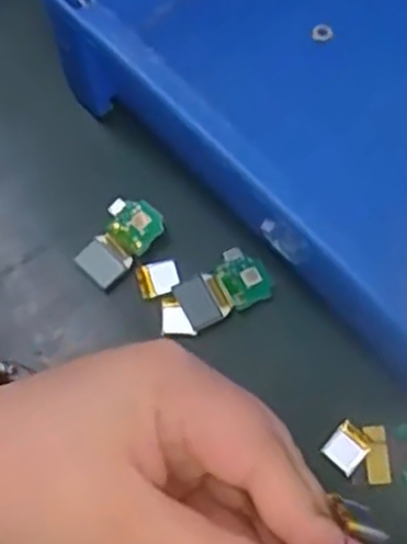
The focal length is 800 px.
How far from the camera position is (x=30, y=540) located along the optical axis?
23.7 centimetres

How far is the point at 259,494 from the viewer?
21.9 centimetres

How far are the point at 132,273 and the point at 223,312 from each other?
1.68 inches

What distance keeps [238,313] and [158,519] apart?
118 millimetres

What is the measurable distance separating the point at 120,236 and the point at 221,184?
48 mm

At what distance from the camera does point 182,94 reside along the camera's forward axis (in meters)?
0.29

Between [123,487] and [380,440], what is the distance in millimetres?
117

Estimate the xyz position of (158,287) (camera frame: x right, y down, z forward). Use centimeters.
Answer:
(-1.9, 0.7, 33.2)

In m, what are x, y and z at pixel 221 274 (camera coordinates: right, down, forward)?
(0.007, 0.001, 0.331)

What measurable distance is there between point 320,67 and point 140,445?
0.21 meters

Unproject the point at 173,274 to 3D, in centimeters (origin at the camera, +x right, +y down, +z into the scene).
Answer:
(-1.2, 0.1, 33.5)

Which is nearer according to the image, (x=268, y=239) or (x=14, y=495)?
(x=14, y=495)

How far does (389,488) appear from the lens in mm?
297

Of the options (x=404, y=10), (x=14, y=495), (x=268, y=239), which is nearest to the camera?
(x=14, y=495)

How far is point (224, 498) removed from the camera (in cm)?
25.8

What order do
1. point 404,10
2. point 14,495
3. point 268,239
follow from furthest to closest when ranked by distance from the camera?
point 404,10, point 268,239, point 14,495

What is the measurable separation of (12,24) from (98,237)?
0.414ft

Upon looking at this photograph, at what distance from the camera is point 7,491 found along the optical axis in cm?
23.3

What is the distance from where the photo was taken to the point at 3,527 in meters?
0.24

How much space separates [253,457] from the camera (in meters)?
0.22

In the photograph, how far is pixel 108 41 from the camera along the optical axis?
30.5cm

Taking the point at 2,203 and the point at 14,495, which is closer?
the point at 14,495

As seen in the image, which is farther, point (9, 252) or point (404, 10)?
point (404, 10)
